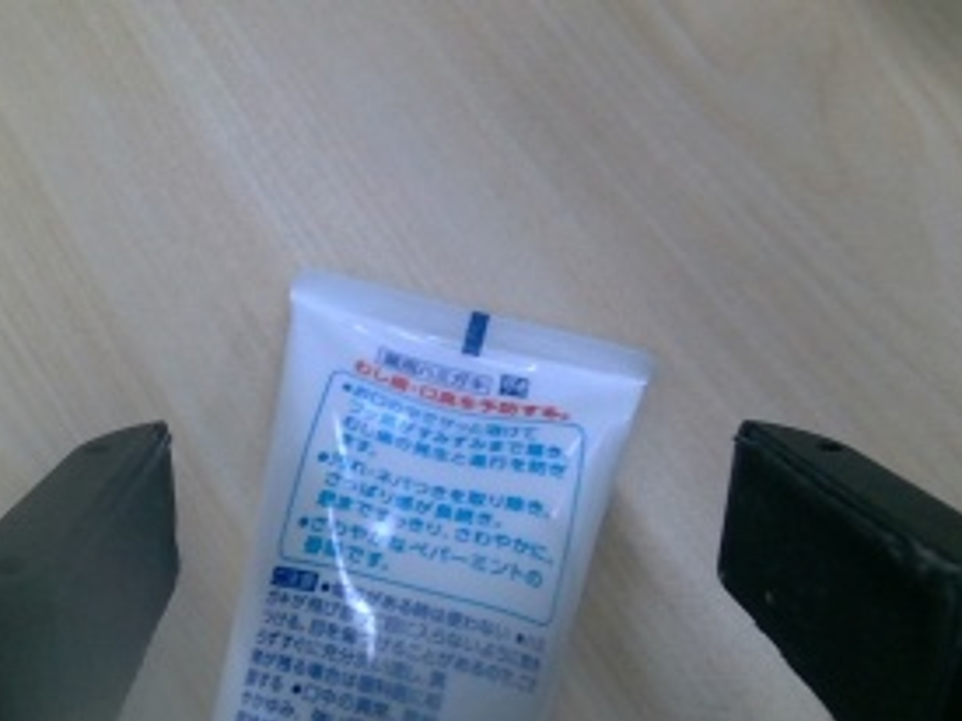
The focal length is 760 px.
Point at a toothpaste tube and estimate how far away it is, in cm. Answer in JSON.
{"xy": [456, 418], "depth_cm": 12.3}
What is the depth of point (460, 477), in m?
0.116
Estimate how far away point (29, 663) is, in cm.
6.4
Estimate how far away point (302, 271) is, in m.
0.142
